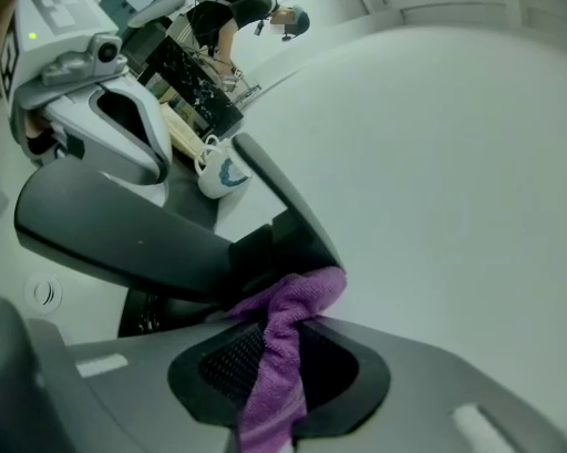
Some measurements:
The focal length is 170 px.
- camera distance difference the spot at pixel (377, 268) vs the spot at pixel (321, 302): 26mm
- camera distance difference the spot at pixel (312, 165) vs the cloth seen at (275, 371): 166mm
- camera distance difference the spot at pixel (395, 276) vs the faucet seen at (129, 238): 54mm
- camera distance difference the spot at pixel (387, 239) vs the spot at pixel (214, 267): 36mm
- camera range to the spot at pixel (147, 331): 117mm
